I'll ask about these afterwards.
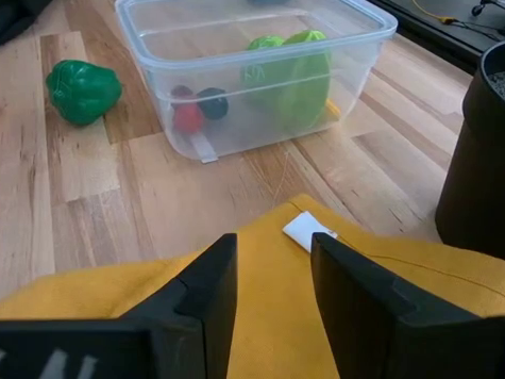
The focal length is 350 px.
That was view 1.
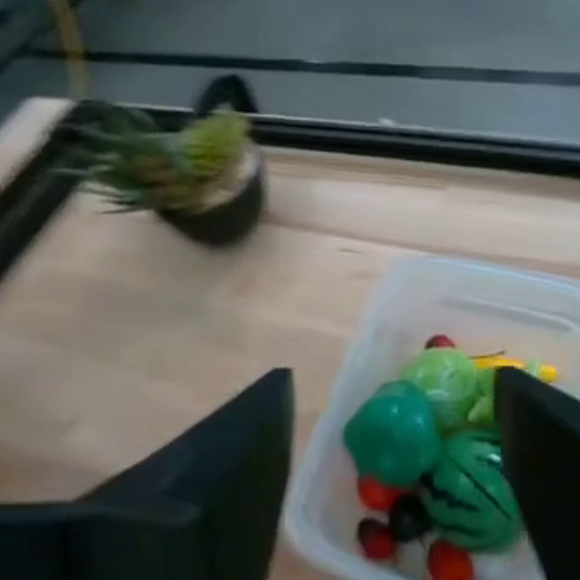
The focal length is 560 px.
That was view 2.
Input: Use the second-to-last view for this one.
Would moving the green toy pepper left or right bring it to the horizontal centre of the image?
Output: Right
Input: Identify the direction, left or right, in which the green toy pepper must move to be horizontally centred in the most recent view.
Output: Left
